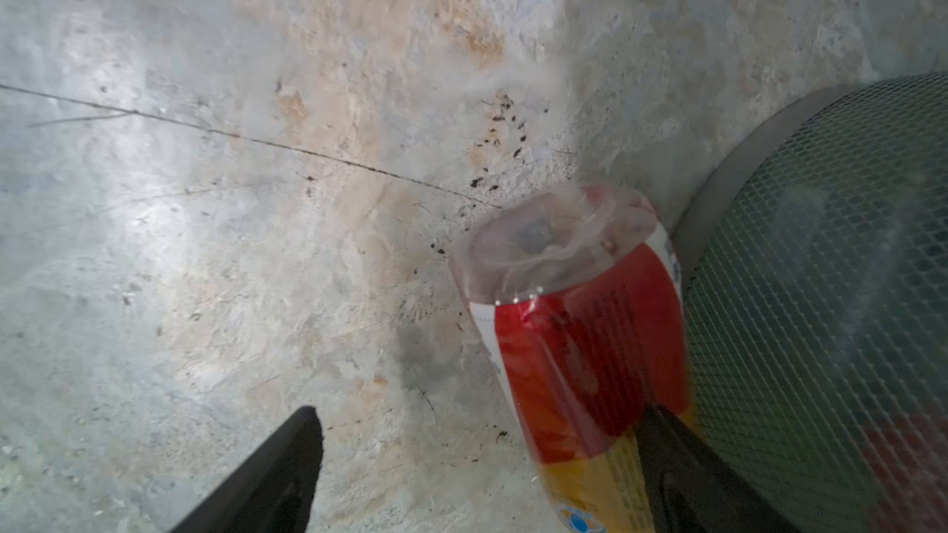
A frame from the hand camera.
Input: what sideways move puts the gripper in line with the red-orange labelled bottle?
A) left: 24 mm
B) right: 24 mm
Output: B
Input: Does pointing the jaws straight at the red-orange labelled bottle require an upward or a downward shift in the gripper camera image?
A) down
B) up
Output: B
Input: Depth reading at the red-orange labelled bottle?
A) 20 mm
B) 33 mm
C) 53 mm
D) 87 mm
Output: D
